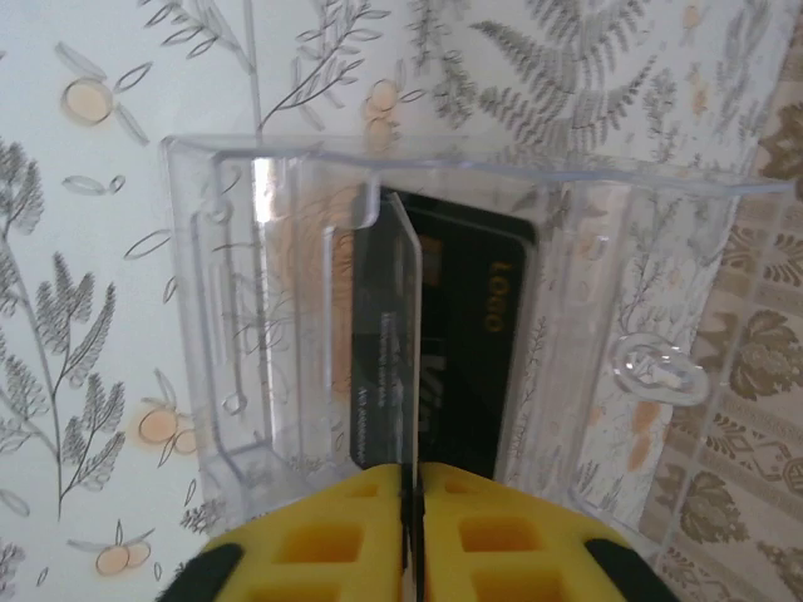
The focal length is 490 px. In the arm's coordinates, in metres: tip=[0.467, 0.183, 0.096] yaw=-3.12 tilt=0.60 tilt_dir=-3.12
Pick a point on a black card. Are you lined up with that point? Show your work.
Black card: pixel (483, 339)
Going straight down, the gripper lands at: (262, 329)
Error right in the picture ≈ 0.024 m
Error up in the picture ≈ 0.020 m, after correcting for the viewing angle (in raw pixels, the point is below the landing spot)
Picture right, in the arm's axes = (cos(yaw), sin(yaw)) = (cos(-3.12), sin(-3.12)) = (-1.000, -0.022)
Picture up, in the arm's axes = (-sin(yaw), cos(yaw)) = (0.022, -1.000)
Move = error right × picture right + error up × picture up = 0.024 × (-1.000, -0.022) + 0.020 × (0.022, -1.000) = (-0.024, -0.021) m
New position = tip + move = (0.467, 0.183) + (-0.024, -0.021) = (0.443, 0.162) m
Distance to move = √((-0.024)² + (-0.021)²) = 0.032 m
Lined up (within 0.02 m)? 0.032 ≥ 0.02, so no
